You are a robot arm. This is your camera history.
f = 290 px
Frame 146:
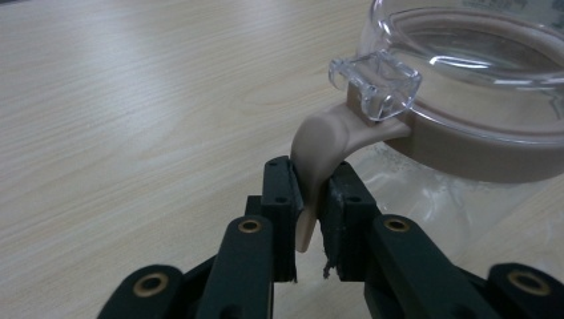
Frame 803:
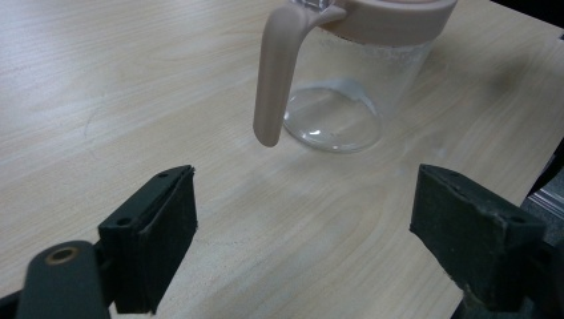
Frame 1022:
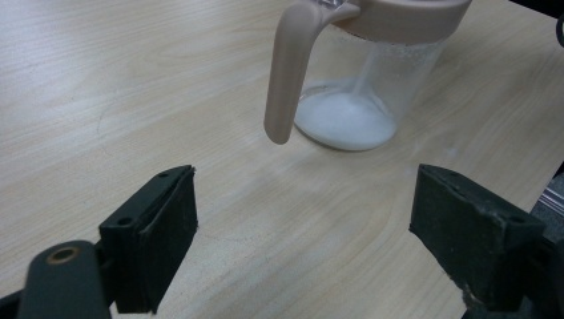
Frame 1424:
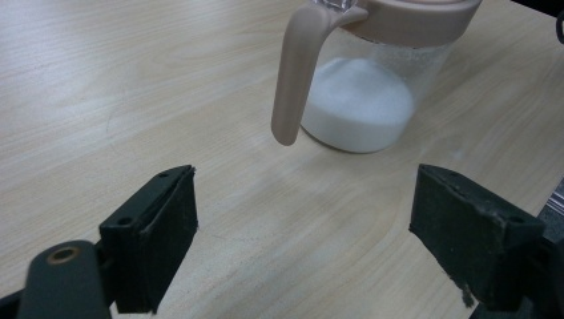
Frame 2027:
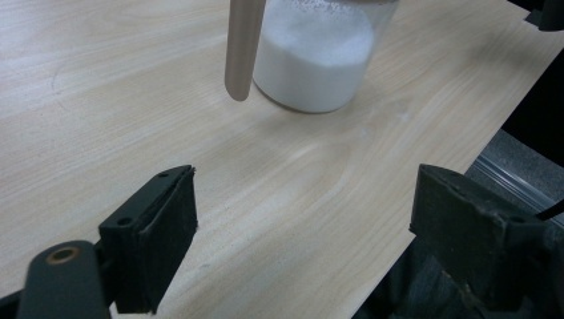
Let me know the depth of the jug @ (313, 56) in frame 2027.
Estimated at 16.3 centimetres.
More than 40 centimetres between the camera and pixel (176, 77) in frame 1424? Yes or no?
No.
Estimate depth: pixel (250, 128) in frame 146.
Pixel (250, 128) in frame 146 sits about 21.4 centimetres away.
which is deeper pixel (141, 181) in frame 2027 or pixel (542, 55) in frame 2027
Pixel (542, 55) in frame 2027 is further away.
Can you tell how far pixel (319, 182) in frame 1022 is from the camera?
I'd say 17.2 centimetres.
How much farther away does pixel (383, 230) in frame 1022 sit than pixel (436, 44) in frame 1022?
I'd say 2.2 centimetres.
